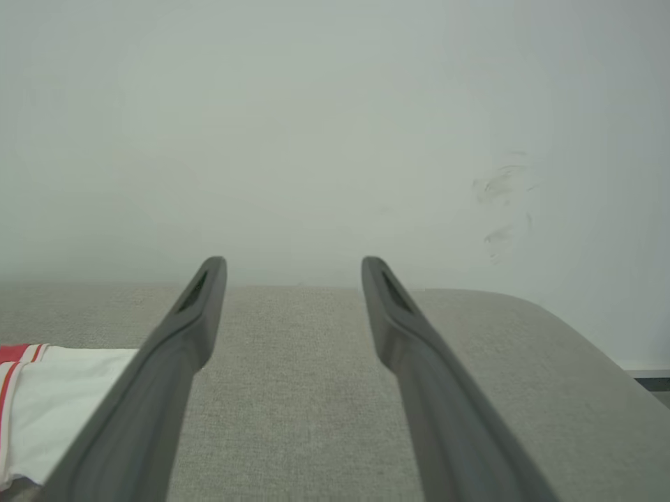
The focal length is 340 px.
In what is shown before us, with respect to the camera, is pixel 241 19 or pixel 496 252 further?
pixel 496 252

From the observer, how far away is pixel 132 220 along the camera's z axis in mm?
573

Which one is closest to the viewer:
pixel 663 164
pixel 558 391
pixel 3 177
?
pixel 558 391

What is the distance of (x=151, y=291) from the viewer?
16.73 inches

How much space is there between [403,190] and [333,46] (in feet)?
0.833

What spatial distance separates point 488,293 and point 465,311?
0.325 feet

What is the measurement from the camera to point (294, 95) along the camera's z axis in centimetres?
52.9

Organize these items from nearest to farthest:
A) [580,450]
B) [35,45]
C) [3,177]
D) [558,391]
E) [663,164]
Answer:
[580,450] < [558,391] < [35,45] < [3,177] < [663,164]

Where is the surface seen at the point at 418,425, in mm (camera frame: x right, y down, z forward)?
(16, 35, 70)

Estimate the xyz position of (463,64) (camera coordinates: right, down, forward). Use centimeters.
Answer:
(19.5, -28.5, 53.7)

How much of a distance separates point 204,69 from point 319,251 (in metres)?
0.356

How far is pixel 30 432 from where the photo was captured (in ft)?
0.698

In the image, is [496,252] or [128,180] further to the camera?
[496,252]

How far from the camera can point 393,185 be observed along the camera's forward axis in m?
0.596

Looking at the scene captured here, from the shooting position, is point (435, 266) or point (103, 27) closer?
point (103, 27)

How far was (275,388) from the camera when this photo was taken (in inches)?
11.04

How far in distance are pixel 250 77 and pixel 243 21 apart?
0.077 m

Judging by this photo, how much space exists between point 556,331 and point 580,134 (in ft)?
1.185

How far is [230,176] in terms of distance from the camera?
56.3 cm

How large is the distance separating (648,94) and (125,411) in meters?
0.799

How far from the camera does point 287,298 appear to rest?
1.413ft

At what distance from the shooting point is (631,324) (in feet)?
2.452

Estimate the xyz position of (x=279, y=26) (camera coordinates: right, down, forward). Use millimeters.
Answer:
(-82, -336, 491)
